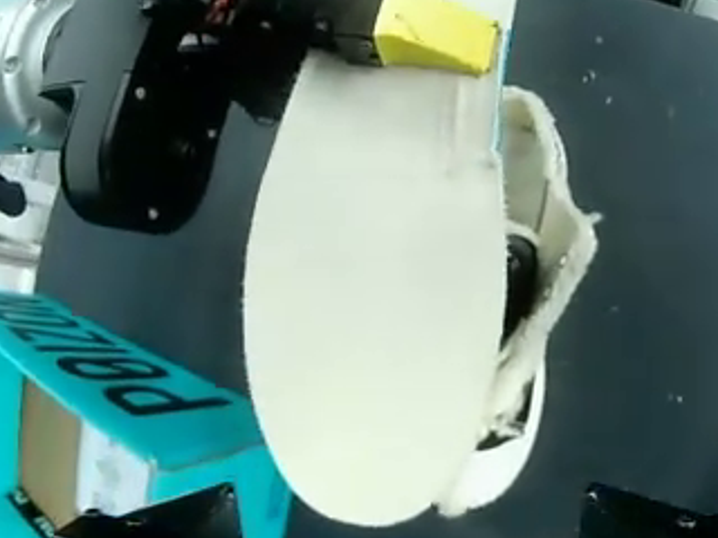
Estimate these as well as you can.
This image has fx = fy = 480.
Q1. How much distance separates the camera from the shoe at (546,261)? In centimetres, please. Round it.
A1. 23 cm.

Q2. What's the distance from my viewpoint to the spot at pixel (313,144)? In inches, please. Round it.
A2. 6 in.

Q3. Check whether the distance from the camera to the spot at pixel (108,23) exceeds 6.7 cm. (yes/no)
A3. Yes.

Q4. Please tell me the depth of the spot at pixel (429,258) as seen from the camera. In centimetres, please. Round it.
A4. 14 cm.

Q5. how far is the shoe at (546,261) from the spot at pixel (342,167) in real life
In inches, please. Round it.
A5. 5 in.

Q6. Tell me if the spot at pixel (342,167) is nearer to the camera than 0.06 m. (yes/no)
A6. No.

